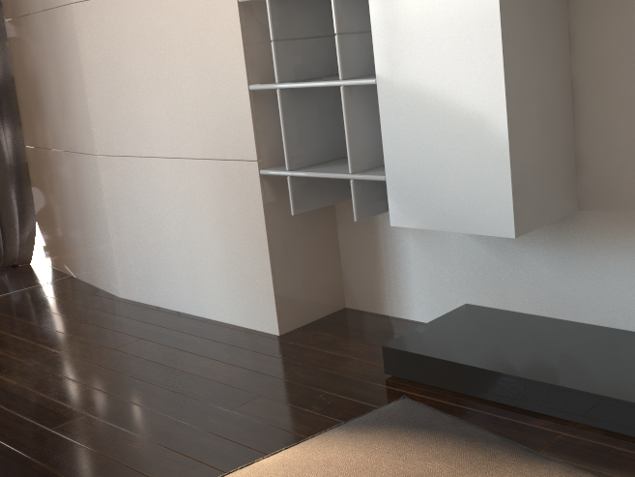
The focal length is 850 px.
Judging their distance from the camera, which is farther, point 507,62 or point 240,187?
point 240,187

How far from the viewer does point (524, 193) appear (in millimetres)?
2491

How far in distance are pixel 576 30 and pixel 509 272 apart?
2.89ft

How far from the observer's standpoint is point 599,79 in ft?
8.42

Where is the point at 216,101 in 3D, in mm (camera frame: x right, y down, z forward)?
(-392, -535, 3331)

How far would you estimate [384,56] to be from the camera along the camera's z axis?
2668mm

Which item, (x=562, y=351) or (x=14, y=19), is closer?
(x=562, y=351)

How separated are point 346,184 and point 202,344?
33.4 inches

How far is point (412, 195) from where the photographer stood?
2.72m

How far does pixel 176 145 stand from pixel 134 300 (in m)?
0.91

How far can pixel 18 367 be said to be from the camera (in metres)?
3.41

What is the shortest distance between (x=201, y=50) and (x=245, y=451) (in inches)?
63.0

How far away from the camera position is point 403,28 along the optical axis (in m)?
2.59

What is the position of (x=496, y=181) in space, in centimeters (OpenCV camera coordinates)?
(53, -17, 248)

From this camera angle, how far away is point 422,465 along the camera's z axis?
141 cm

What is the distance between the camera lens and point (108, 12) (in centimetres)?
371

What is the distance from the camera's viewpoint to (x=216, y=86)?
3309mm

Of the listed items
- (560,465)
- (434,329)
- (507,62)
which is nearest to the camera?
(560,465)

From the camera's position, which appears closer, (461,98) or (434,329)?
(461,98)

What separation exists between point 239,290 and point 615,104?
66.4 inches

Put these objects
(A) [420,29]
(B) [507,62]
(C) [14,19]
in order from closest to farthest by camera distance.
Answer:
(B) [507,62] < (A) [420,29] < (C) [14,19]

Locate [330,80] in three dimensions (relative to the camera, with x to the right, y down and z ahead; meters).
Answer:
(0.04, -0.54, 2.89)

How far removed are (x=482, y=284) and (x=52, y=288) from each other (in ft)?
8.03
